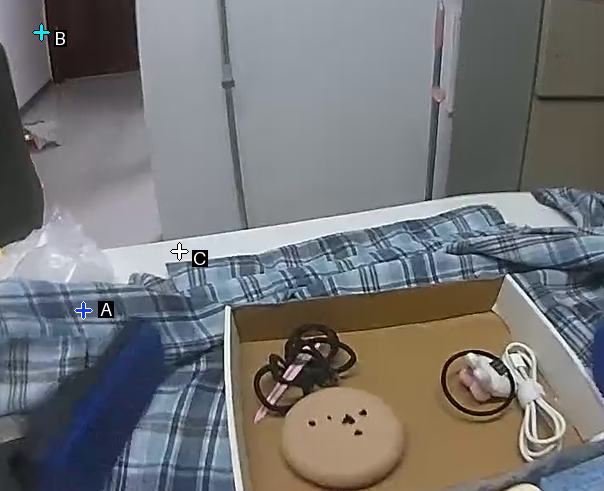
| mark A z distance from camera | 38.3 cm |
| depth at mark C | 54.2 cm |
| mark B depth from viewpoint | 340.9 cm |
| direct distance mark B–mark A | 392.7 cm |
